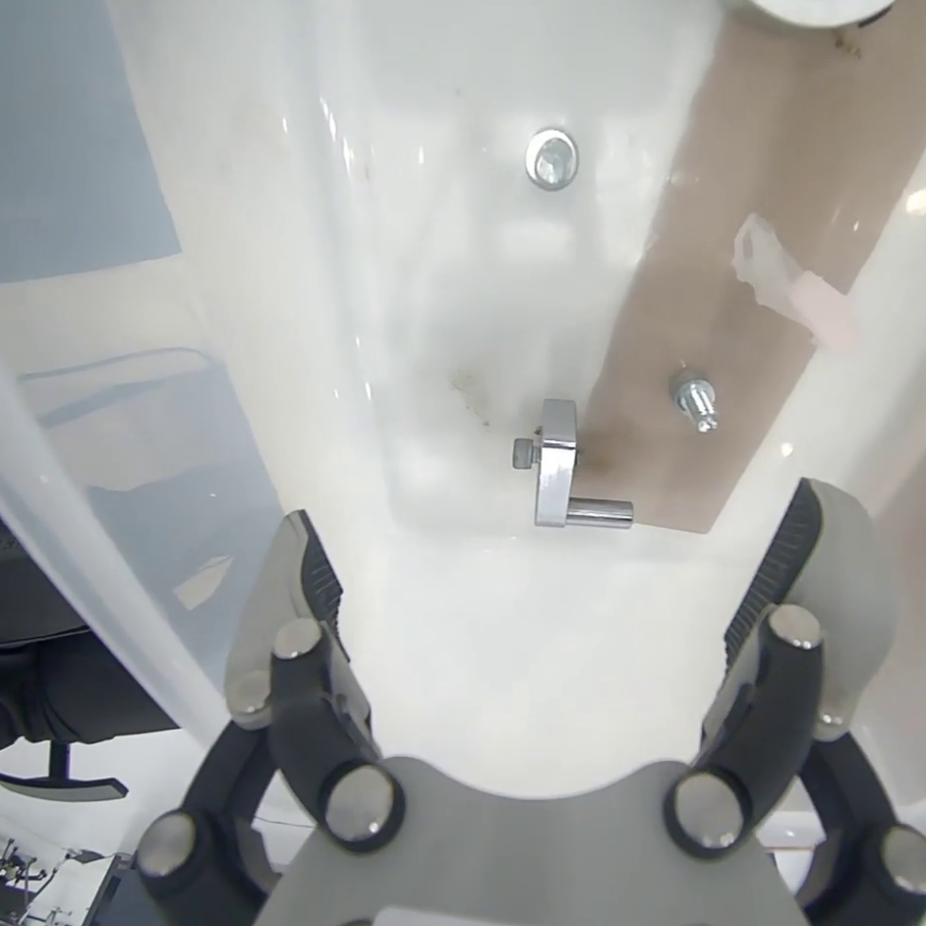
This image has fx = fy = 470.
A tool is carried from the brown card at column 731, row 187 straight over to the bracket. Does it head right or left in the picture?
left
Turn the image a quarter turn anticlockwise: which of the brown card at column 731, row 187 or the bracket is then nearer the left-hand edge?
the brown card
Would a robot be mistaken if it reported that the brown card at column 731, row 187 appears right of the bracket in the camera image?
no
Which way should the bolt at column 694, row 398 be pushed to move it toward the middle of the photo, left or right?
left
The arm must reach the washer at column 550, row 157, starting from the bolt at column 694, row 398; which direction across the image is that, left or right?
left
